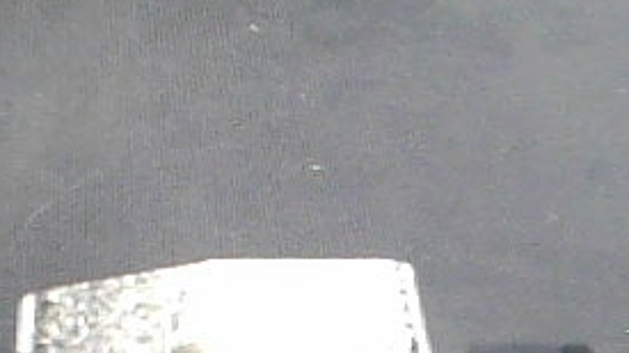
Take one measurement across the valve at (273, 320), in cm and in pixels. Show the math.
Real size ≈ 5.7 cm
Edge pixels: (16, 336), (422, 311)
Size in pixels = sqrt((422 - 16)^2 + (336 - 311)^2) = 407 px
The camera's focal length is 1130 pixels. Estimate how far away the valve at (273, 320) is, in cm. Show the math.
Distance = focal length * real size / size in pixels = 1130 * 5.7 / 407 = 15.8 cm
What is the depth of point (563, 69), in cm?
66.5
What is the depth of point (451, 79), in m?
0.66
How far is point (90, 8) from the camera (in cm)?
71.8
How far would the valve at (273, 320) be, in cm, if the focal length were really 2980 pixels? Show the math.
Distance = focal length * real size / size in pixels = 2980 * 5.7 / 407 = 41.7 cm
